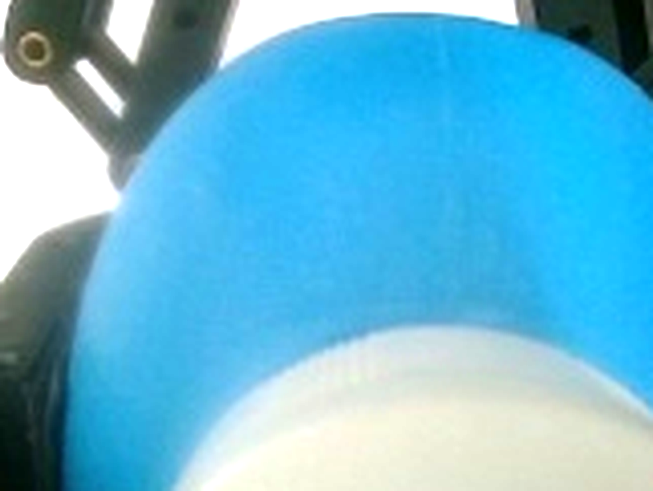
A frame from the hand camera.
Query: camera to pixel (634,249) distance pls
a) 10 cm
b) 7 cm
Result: b) 7 cm
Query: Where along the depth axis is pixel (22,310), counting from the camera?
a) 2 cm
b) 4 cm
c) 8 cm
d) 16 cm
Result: c) 8 cm
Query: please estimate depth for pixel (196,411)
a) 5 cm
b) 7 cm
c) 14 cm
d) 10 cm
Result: b) 7 cm
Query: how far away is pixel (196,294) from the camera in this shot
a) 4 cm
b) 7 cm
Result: b) 7 cm
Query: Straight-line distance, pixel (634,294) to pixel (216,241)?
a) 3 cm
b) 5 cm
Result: a) 3 cm
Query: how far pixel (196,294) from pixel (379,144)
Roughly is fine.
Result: 2 cm.
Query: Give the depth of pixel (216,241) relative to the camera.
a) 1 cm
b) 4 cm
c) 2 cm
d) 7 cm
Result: d) 7 cm
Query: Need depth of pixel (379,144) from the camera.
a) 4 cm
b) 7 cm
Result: b) 7 cm
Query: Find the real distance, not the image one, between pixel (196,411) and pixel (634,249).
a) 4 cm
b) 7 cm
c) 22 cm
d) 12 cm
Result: a) 4 cm
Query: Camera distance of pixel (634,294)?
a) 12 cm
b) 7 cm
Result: b) 7 cm
